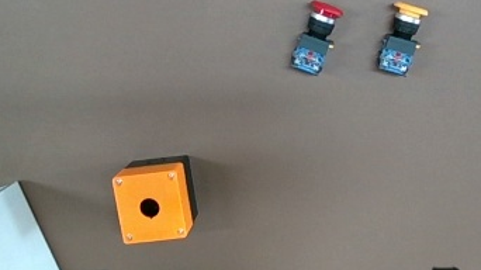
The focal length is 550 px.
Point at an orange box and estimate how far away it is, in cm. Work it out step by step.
Position in the image: (152, 190)
Edge pixels: (118, 204), (193, 195)
Apparent span = √((193 − 118)² + (204 − 195)²) = 76 px
Physical span ≈ 8.1 cm
Depth = focal length × physical span / apparent span = 550 × 8.1 / 76 = 58.6 cm
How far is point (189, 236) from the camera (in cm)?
66.3
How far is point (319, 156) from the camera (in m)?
0.646
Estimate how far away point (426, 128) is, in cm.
64.0
